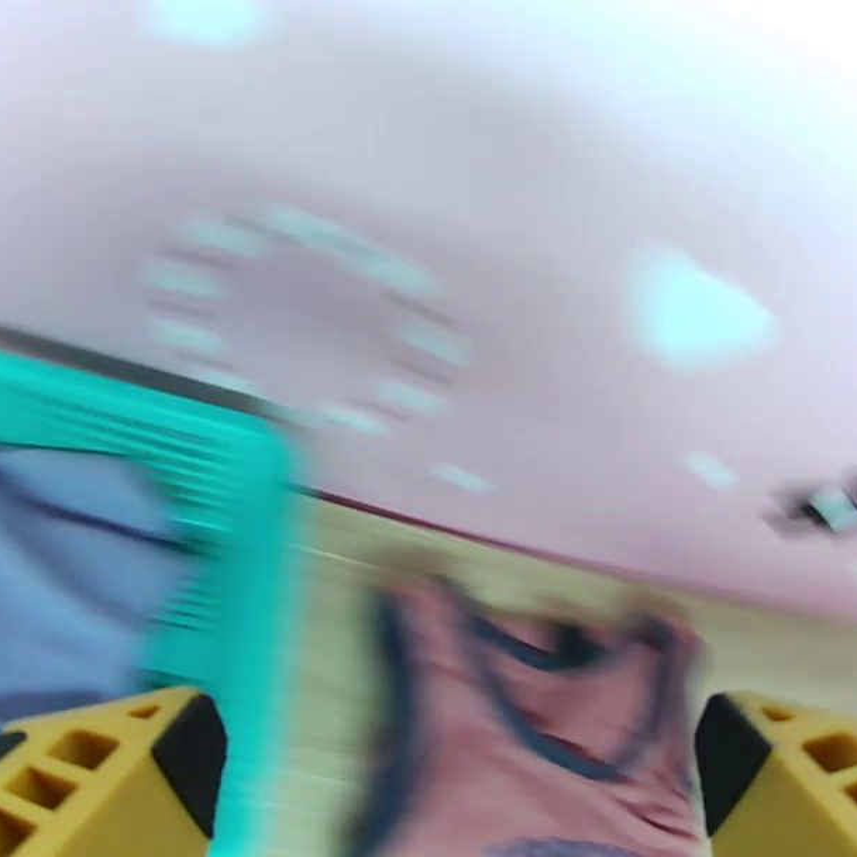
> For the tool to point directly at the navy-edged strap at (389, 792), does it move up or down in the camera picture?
down
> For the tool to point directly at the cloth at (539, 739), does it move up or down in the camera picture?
down
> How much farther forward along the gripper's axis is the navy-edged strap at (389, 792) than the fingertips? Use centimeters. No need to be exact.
about 13 cm
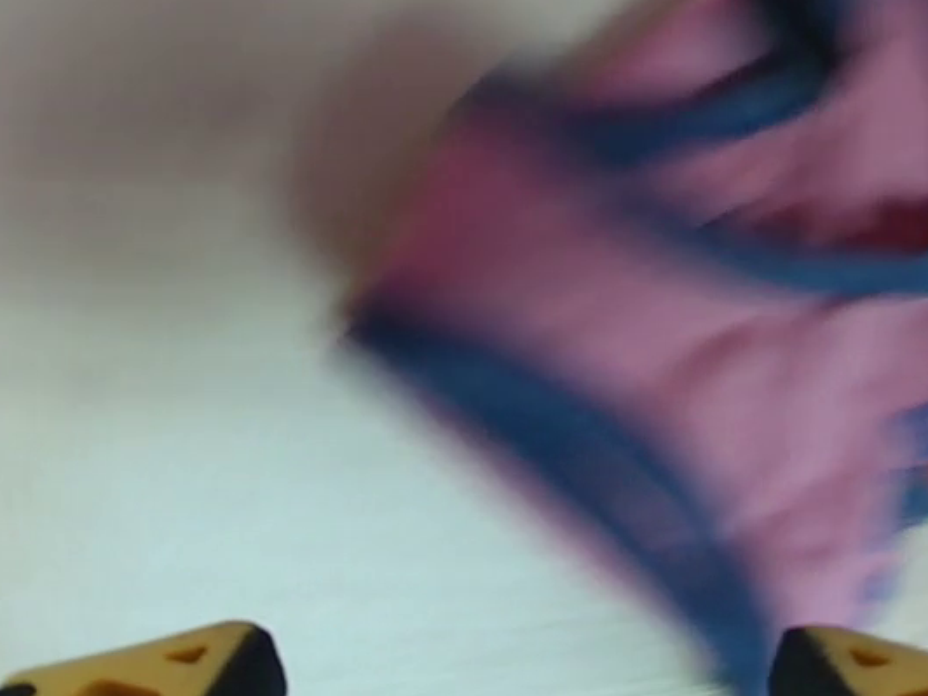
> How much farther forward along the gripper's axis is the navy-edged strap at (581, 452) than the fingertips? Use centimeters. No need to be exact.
about 9 cm
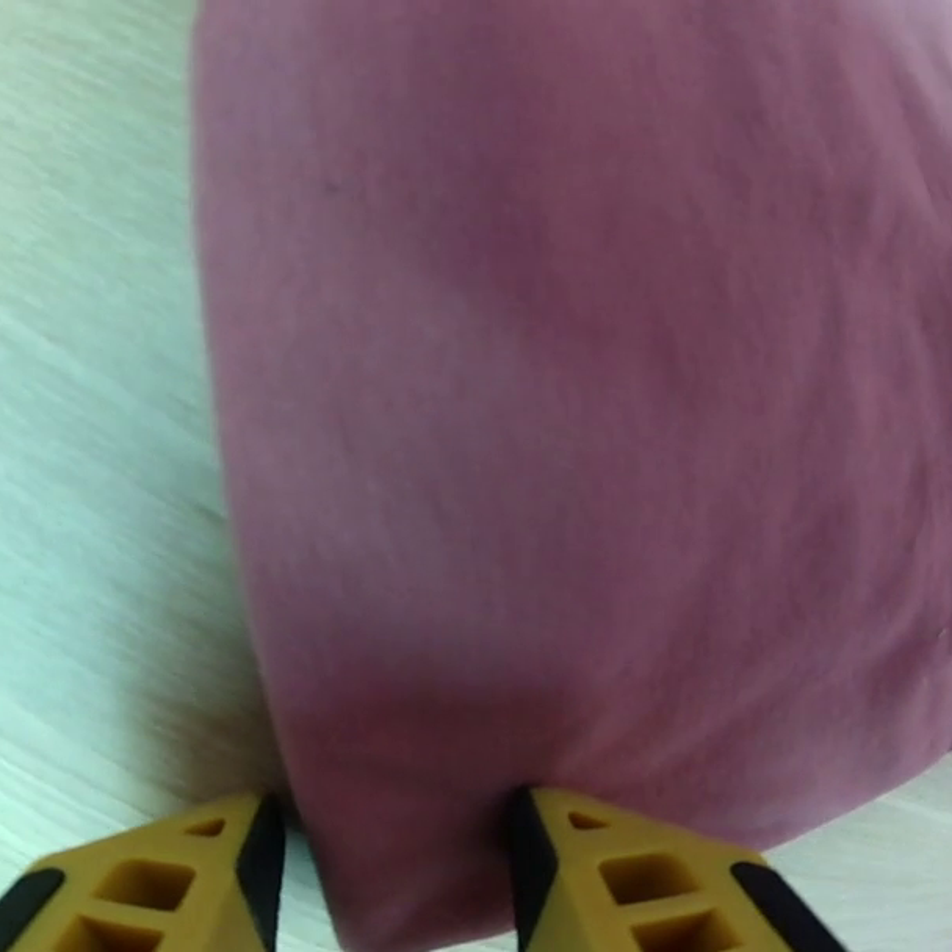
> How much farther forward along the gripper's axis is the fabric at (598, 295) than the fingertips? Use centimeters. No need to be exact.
about 2 cm
